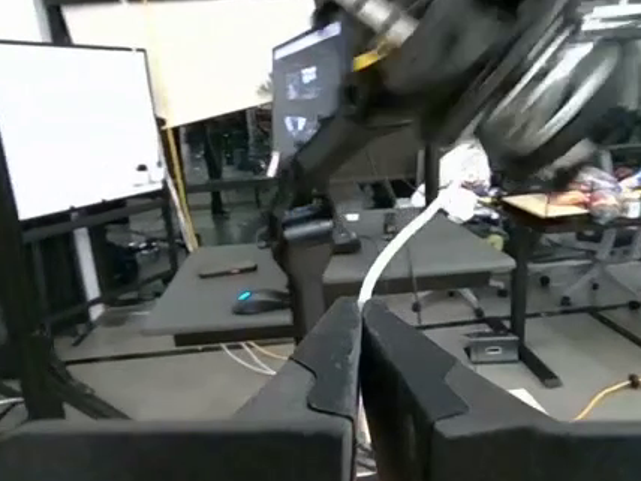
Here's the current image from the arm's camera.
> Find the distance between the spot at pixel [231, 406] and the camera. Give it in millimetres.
The spot at pixel [231, 406] sits about 2295 millimetres away.
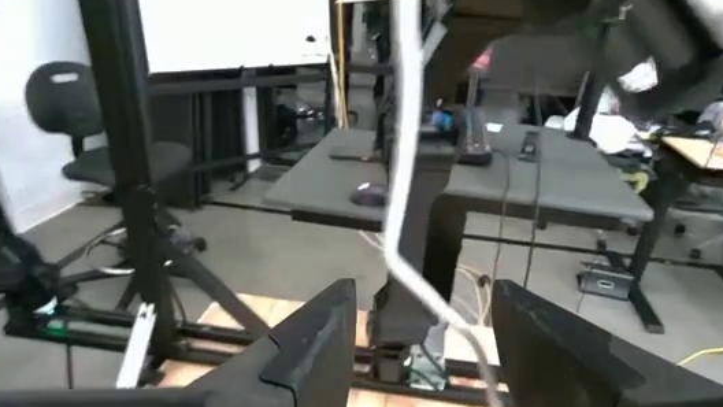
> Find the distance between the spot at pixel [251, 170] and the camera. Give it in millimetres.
The spot at pixel [251, 170] sits about 3474 millimetres away.
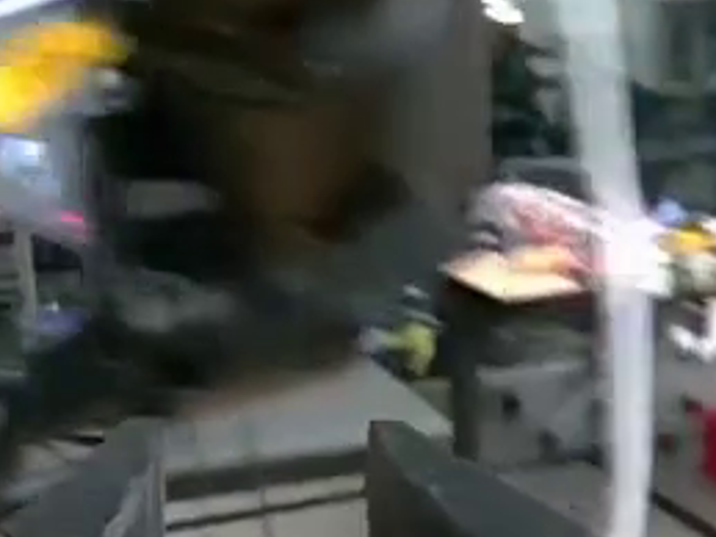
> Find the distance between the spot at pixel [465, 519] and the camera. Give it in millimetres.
The spot at pixel [465, 519] sits about 79 millimetres away.
